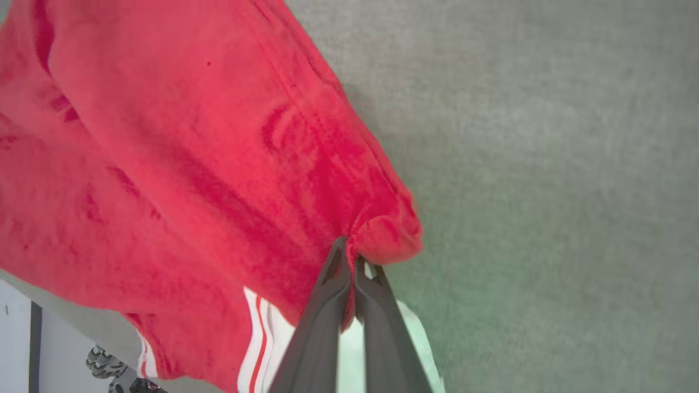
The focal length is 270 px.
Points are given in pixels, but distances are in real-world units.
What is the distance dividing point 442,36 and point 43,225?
30.5 centimetres

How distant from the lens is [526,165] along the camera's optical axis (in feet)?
0.380

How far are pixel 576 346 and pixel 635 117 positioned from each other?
0.328 feet

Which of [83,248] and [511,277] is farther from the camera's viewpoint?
[83,248]

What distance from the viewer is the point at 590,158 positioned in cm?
11.0

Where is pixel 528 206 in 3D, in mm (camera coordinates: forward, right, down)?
(116, 78, 4)

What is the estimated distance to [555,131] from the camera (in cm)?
11.3

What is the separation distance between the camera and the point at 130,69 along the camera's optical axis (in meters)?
0.156

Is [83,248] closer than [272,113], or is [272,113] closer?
[272,113]

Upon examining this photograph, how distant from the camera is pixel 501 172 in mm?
118

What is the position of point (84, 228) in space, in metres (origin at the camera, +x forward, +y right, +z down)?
(0.188, -0.190, 0.023)

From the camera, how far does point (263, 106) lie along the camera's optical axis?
0.122 m

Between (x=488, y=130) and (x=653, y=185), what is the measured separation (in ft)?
0.224

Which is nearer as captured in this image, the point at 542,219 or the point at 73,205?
the point at 542,219

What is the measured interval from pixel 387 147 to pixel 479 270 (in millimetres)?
71

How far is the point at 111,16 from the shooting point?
0.157 metres

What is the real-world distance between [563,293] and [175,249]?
204 millimetres

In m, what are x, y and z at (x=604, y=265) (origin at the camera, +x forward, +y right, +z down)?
(0.110, 0.107, 0.029)

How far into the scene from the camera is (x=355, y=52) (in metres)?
0.133

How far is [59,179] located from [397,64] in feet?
0.830

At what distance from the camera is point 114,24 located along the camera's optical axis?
0.515 ft
